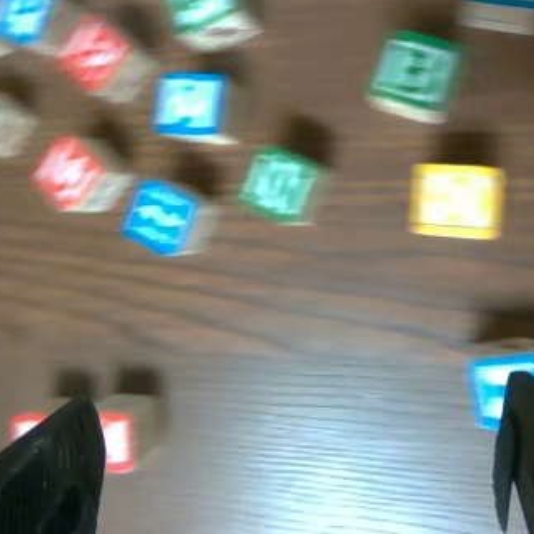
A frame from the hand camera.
Going to the yellow cube at column 457, row 189 after the blue-faced cube at column 168, row 222, would the gripper head left or right? Answer: right
Would 'it's to the right of the blue-faced cube at column 168, row 222' be a correct hint for locating the yellow cube at column 457, row 189 in this photo? Answer: yes
